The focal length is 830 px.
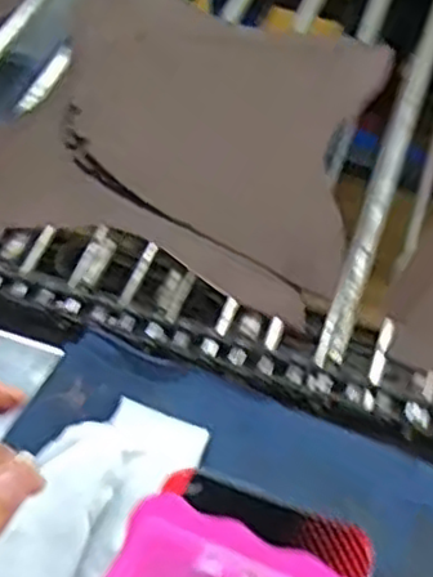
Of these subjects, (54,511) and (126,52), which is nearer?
(54,511)

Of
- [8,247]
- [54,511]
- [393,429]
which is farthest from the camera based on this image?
[8,247]

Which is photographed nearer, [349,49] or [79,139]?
[79,139]

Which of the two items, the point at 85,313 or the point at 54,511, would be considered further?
the point at 85,313

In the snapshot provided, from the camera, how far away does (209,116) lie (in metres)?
0.643

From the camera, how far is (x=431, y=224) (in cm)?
57.7

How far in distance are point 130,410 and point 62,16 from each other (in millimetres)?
422

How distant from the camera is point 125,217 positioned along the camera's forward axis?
580 mm

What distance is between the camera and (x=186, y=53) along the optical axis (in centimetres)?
66.6

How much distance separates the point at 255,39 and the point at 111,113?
144 mm

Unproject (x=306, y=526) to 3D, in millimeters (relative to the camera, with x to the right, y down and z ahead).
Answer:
(38, 100, 351)

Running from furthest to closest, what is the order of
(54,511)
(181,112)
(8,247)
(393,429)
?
1. (181,112)
2. (8,247)
3. (393,429)
4. (54,511)

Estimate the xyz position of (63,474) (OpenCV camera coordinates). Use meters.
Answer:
(-0.079, 0.097, 0.435)

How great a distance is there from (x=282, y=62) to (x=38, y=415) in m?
0.360

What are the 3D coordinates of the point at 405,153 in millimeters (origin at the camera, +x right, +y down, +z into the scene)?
(146, -104, 632)

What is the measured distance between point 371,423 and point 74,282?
0.698 ft

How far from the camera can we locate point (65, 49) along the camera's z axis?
0.687 meters

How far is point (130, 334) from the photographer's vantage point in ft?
1.743

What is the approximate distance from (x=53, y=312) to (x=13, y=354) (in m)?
0.051

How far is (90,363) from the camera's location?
1.604 feet

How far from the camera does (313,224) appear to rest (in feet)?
1.940

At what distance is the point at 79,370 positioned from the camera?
0.486m

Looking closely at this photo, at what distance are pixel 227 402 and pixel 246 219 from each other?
0.168 m
